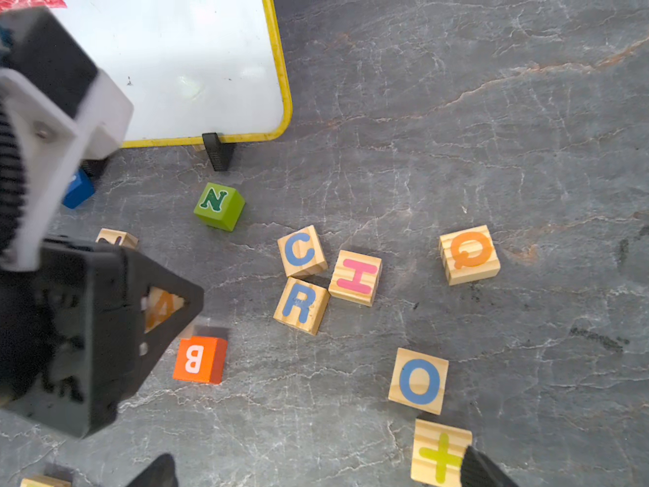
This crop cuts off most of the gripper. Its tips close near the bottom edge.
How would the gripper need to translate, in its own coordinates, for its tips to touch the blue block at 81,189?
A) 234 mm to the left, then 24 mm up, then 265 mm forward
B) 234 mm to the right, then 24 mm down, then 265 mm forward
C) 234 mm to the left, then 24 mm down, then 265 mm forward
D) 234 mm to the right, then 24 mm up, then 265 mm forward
A

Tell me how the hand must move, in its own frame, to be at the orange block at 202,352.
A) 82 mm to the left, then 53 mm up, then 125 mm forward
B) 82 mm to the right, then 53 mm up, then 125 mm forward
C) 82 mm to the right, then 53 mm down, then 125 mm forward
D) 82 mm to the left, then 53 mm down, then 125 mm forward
D

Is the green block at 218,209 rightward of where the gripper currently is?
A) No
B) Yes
A

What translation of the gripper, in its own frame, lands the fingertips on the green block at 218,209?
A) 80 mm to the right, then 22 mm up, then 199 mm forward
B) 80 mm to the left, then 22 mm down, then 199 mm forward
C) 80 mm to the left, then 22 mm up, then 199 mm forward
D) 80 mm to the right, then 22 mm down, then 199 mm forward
C

